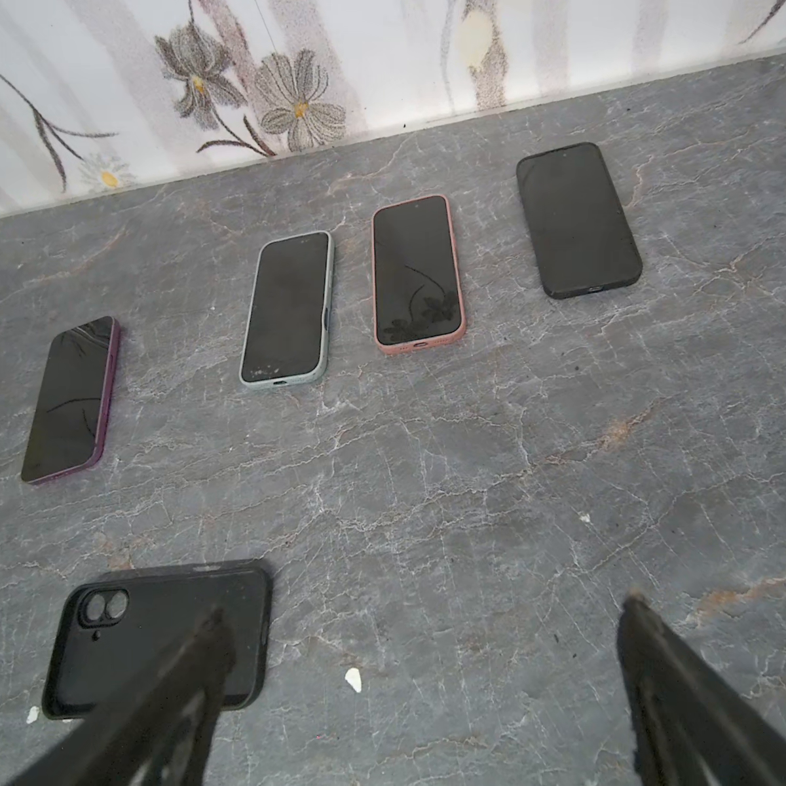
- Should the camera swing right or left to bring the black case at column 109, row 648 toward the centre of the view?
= left
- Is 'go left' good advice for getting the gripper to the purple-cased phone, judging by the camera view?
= yes
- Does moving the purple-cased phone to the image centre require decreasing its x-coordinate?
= no
